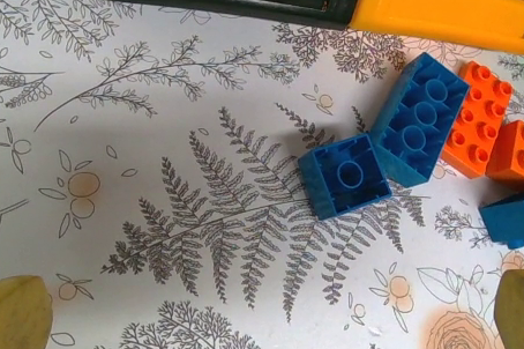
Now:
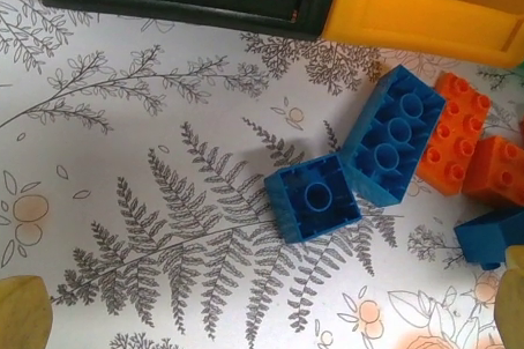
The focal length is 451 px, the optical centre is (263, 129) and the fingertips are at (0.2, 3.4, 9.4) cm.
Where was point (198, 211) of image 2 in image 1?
[236, 189]
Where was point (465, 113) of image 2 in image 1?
[488, 99]
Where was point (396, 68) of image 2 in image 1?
[420, 56]
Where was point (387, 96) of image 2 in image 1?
[412, 82]
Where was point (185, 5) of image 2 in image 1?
out of view
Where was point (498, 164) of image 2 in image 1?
[521, 148]
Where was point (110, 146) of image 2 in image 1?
[154, 128]
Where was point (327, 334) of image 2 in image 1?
[359, 307]
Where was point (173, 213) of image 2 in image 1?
[213, 191]
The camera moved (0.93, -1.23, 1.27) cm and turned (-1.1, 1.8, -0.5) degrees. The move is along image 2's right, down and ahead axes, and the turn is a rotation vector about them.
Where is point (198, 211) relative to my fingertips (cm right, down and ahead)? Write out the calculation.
Match in image 1: (236, 189)
Lens distortion: small
Without the rotation = (236, 189) rotated by (1.1, -1.8, 0.5) degrees = (221, 180)
Disparity in y = 180 - 211 = -31 px
Pixels from centre = 180 - 129 = 51 px
Depth = (focal length * move down - pixels from centre * move ahead) / disparity = (451 * (-1.23) - 51 * 1.27) / (-31) = (-554.73 - 64.77) / (-31) = -619.5 / (-31) = 20.0 cm
Right of the camera = (x - centre x) * depth / focal length = (198 - 263) * 20.0 / 451 = -2.9 cm
Down from the camera = (y - centre y) * depth / focal length = (211 - 129) * 20.0 / 451 = 3.6 cm
Offset = (right, down, depth) - fingertips = (-2.9, 3.6, 20.0) - (0.2, 3.4, 9.4) = (-3.1, 0.2, 10.6) cm
Would closing now pinch that exact spot? no
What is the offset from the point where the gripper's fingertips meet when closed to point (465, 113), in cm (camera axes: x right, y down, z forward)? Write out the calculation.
Match in image 1: (488, 99)
Lens distortion: small
Without the rotation = (488, 99) rotated by (1.1, -1.8, 0.5) degrees = (471, 93)
Disparity in y = 93 - 113 = -20 px
Pixels from centre = 93 - 129 = -36 px
Depth = (focal length * move down - pixels from centre * move ahead) / disparity = (451 * (-1.23) - (-36) * 1.27) / (-20) = (-554.73 - (-45.72)) / (-20) = -509.01 / (-20) = 25.5 cm
Right of the camera = (x - centre x) * depth / focal length = (465 - 263) * 25.5 / 451 = 11.4 cm
Down from the camera = (y - centre y) * depth / focal length = (113 - 129) * 25.5 / 451 = -0.9 cm
Offset = (right, down, depth) - fingertips = (11.4, -0.9, 25.5) - (0.2, 3.4, 9.4) = (11.2, -4.3, 16.1) cm
Would closing now pinch that exact spot? no
